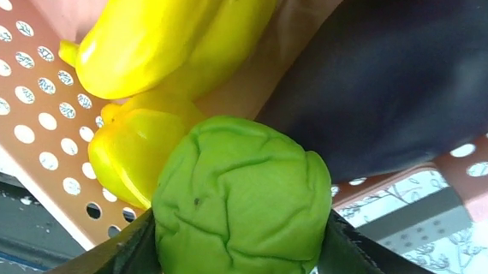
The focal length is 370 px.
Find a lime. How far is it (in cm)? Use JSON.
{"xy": [242, 209], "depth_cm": 11.3}
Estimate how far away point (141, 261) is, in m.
0.10
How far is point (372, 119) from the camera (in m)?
0.13
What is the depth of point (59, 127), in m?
0.17
